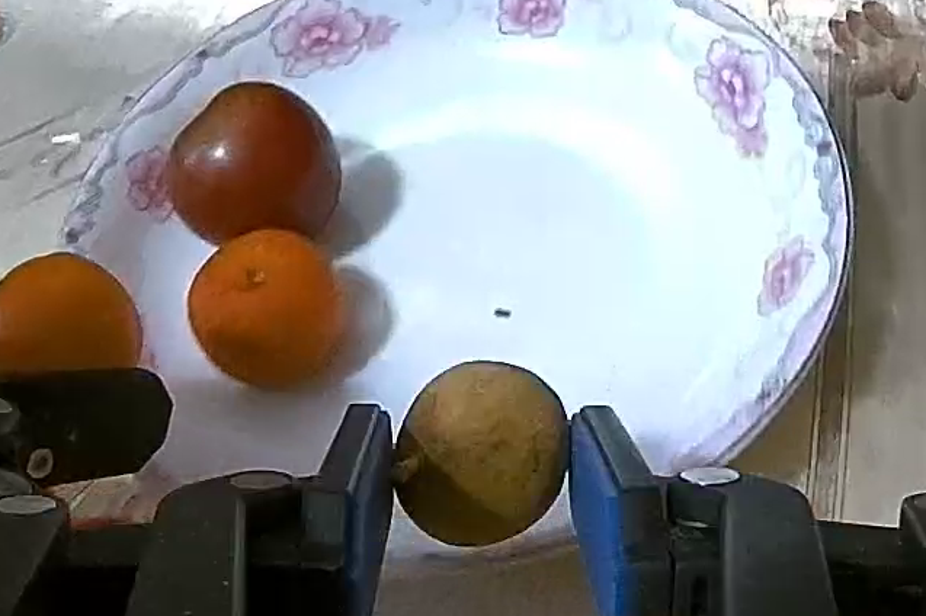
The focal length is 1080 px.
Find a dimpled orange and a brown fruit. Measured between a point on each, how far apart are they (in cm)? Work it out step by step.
Dimpled orange: pixel (265, 307), depth ≈ 22.2 cm
Brown fruit: pixel (478, 452), depth ≈ 13.1 cm
Difference across the image ≈ 4.6 cm
Depth difference = 22.2 - 13.1 = 9.1 cm
Straight-line distance = √(difference across the image² + depth difference²) = √(4.6² + 9.1²) = 10.2 cm
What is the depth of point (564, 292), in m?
0.244
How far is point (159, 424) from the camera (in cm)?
17.5
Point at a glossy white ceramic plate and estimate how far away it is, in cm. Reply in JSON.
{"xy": [776, 166], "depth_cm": 24.0}
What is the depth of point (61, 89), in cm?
32.8
